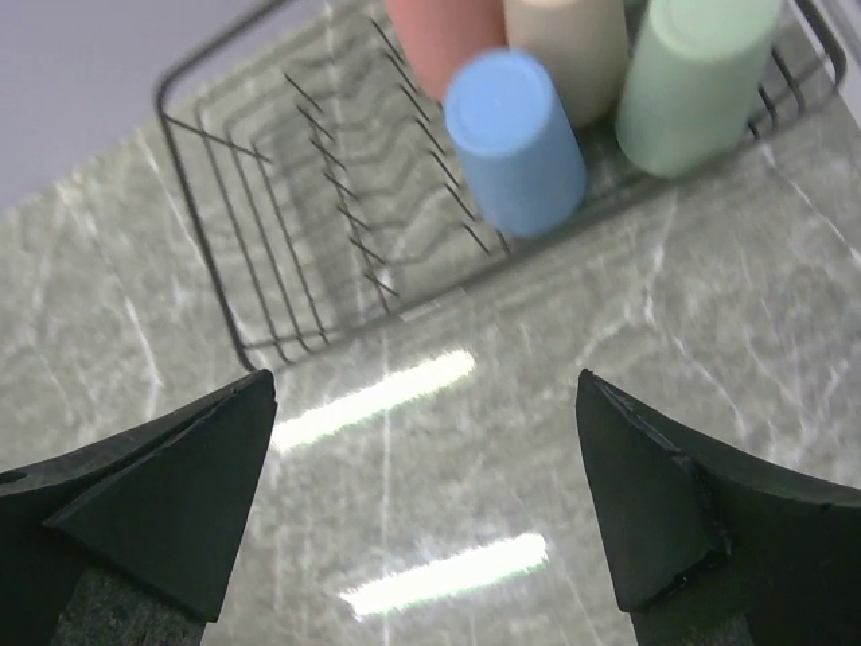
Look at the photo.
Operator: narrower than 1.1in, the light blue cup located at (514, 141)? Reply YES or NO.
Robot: NO
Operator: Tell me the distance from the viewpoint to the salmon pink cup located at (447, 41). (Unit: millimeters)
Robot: 347mm
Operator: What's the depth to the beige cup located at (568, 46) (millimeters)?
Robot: 298mm
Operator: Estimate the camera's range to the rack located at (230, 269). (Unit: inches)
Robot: 20.1in
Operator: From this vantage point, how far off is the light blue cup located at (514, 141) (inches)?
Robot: 11.0in
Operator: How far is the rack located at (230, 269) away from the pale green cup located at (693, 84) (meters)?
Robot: 0.418m
